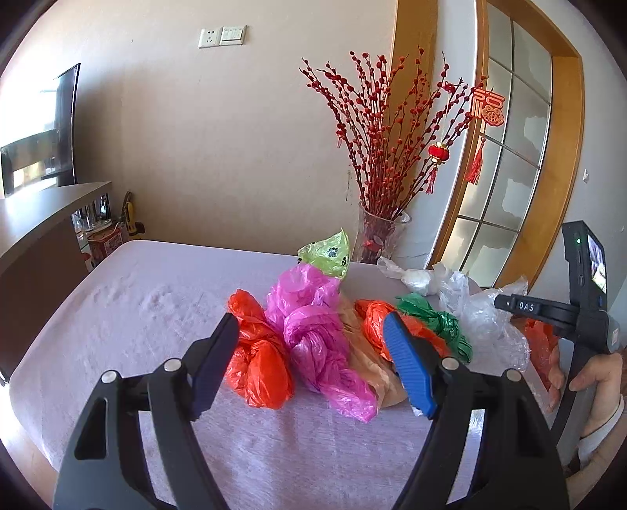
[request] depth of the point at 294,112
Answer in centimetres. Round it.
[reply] Depth: 71 cm.
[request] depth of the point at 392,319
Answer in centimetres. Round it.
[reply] Depth: 11 cm.
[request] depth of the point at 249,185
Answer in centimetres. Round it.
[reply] Depth: 84 cm.
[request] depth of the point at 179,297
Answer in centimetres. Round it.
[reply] Depth: 27 cm.
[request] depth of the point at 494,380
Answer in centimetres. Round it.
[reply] Depth: 6 cm.
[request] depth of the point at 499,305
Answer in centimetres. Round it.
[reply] Depth: 22 cm.
